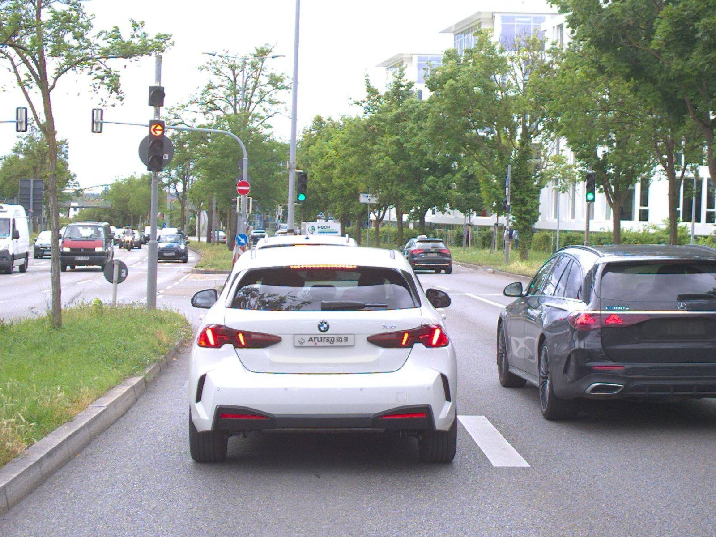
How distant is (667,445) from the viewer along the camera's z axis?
11.6 m

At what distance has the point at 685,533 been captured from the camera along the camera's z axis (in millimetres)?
8155

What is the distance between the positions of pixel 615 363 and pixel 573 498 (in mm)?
2267

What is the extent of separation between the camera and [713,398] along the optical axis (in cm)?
1124

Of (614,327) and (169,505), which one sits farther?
(614,327)

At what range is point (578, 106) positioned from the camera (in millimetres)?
42087

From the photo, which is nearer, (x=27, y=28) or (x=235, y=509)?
(x=235, y=509)

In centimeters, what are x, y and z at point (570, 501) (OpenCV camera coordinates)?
(126, 137, 910)

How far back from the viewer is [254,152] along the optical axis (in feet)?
232

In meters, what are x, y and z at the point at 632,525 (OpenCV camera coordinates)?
(1.50, 1.40, 8.38)

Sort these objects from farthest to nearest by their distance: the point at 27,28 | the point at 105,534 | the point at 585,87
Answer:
the point at 585,87 > the point at 27,28 > the point at 105,534

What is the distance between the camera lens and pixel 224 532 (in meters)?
8.05

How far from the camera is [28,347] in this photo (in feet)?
56.1

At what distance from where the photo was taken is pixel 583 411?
1178cm

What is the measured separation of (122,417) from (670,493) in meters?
4.93

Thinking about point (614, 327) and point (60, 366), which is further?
point (60, 366)

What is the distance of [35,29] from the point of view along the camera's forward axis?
17596 millimetres

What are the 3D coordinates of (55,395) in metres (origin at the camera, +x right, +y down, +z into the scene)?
(-2.49, 1.04, 12.60)

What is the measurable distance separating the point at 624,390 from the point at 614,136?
3175cm

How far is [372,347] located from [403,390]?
0.35 metres

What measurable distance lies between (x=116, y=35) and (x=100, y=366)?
17.7 feet

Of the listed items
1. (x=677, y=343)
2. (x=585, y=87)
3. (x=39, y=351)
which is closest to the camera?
(x=677, y=343)

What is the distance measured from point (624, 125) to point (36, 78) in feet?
81.8
